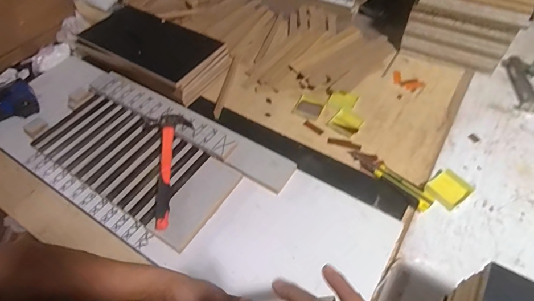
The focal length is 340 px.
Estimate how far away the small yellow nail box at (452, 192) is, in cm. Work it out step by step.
Endpoints: (432, 177), (463, 200)
Actual size: about 7.6 cm
Size in the image = sqrt((463 - 432)^2 + (200 - 177)^2) = 39 px
Depth = focal length * actual size / size in the image = 340 * 7.6 / 39 = 66.3 cm
